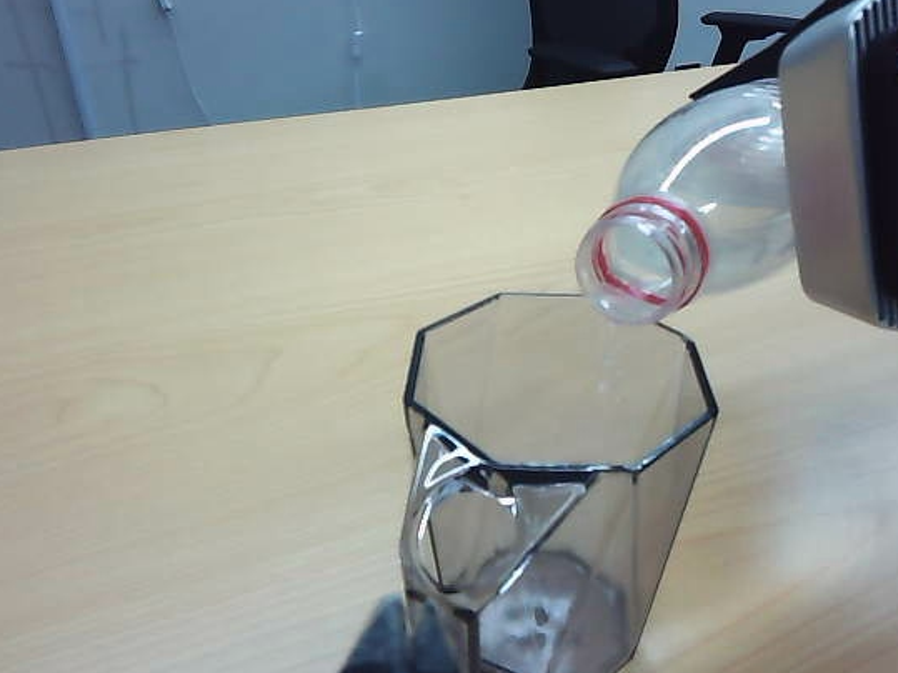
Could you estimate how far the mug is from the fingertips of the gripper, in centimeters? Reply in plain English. Measured from the fingertips, the mug is 7.2 cm away.
